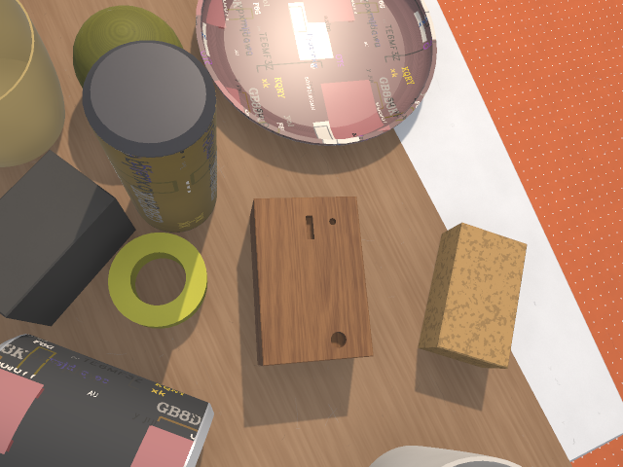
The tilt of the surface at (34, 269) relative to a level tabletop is 0°.
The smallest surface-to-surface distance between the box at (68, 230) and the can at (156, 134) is 0.3 inches.
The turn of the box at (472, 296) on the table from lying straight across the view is 74°.
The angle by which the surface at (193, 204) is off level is 90°.
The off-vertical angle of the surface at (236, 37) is 90°.
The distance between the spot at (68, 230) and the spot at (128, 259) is 2.1 inches.
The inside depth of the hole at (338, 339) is 0.3 inches.
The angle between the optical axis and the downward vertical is 17°.
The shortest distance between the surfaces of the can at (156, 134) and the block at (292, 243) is 0.9 inches.
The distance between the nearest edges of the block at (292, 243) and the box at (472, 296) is 1.7 inches.
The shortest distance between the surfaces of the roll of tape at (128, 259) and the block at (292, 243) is 1.1 inches.
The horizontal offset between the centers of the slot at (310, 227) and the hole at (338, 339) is 2.7 inches.
